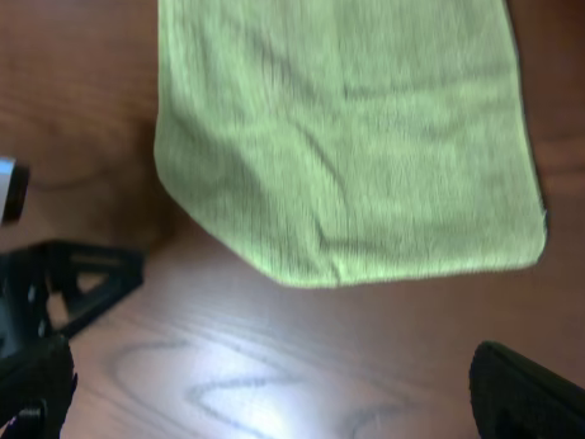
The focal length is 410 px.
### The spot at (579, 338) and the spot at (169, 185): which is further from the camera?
spot at (169, 185)

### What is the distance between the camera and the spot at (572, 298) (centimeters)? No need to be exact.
30

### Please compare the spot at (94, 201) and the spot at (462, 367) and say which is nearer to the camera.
spot at (462, 367)

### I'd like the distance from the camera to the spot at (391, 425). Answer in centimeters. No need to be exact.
33

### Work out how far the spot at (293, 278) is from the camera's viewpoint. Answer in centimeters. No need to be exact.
35

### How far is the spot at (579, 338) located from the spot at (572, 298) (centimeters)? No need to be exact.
3

